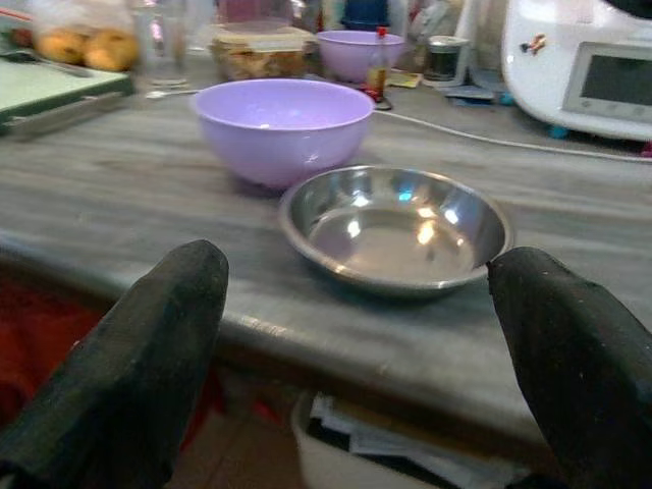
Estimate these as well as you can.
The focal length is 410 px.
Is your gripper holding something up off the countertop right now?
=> No, nothing is being held up between your gripper's fingers.
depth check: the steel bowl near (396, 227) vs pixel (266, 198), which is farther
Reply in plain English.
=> In this photo, of the steel bowl near (396, 227) and pixel (266, 198), the more distant one is pixel (266, 198).
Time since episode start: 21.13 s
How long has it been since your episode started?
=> 21.13 seconds
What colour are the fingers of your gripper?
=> Black or very dark
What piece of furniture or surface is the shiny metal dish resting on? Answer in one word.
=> Countertop
